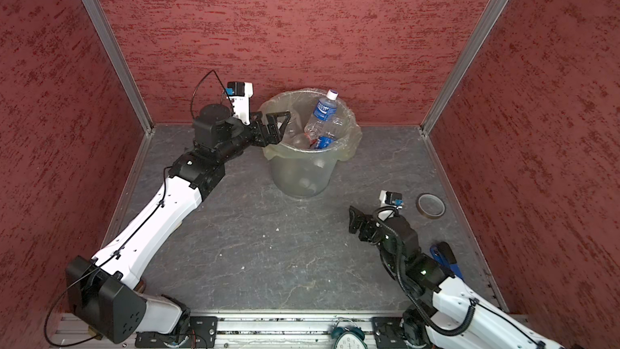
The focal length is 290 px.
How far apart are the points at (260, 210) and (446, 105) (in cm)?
82.8
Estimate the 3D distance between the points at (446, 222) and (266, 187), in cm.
61.5
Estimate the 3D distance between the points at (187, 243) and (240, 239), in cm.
17.0
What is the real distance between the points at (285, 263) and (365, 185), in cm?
40.6
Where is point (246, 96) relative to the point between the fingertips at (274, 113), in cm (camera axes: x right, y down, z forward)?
-6.0, -2.6, -8.8
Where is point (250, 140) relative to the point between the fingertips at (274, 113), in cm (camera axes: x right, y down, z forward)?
-5.2, 6.7, -7.9
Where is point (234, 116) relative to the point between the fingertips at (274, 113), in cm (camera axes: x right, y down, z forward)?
-8.5, 1.7, -8.7
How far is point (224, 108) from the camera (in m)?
0.551
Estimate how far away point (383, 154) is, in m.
1.150
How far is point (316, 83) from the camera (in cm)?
109.7
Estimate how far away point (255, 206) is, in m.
0.999
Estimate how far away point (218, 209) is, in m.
1.001
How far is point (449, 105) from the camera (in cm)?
112.4
